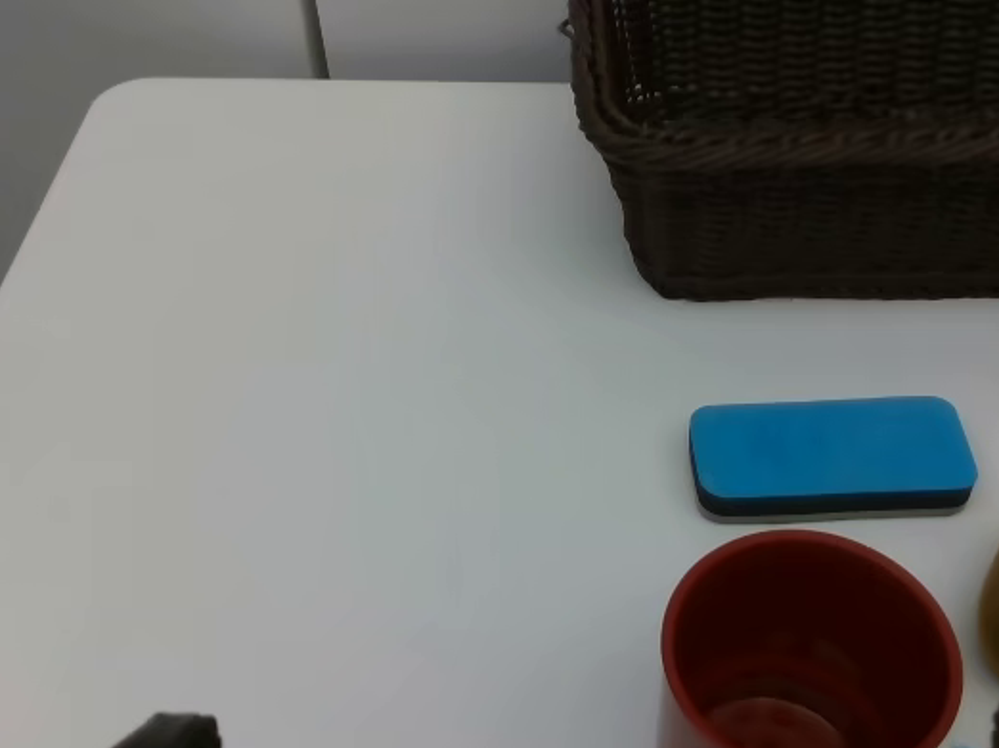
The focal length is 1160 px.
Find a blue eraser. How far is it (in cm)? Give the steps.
Pixel: (797, 460)
Endpoints: (694, 463), (971, 453)
Apparent span = √((971 − 694)² + (463 − 453)²) = 277 px
Actual span ≈ 11.4 cm
Distance from the camera = focal length × actual span ÷ apparent span = 1160 × 11.4 ÷ 277 = 47.7 cm
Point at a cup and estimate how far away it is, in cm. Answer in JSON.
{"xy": [814, 657], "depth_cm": 40.1}
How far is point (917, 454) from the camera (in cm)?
48.1
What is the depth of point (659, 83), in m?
0.656
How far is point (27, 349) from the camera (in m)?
0.542
